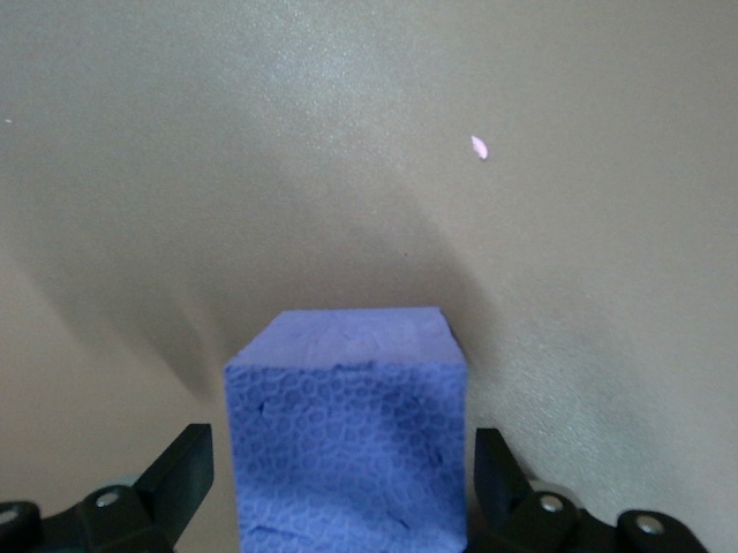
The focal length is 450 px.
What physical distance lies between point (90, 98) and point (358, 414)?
149 mm

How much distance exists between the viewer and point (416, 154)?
0.515 ft

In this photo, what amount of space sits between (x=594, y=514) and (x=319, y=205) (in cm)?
16.1

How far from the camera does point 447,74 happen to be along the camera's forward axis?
0.152 meters

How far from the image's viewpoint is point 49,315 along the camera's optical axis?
17.5 cm

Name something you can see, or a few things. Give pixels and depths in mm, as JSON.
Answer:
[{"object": "purple block", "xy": [346, 438], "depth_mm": 110}]

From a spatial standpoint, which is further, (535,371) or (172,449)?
(535,371)

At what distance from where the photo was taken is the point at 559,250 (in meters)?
0.159

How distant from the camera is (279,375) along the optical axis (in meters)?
0.108

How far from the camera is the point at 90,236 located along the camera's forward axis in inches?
6.66

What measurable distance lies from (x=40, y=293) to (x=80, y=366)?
1.29 inches

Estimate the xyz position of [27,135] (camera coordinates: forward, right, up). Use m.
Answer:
(0.164, -0.128, 0.054)

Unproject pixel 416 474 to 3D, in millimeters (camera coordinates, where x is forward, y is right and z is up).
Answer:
(110, 11, -48)

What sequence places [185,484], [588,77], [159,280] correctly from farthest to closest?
1. [159,280]
2. [588,77]
3. [185,484]

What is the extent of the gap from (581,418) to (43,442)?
0.218 metres

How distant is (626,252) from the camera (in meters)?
0.158

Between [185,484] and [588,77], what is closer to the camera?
[185,484]

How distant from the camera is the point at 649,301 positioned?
16.0cm
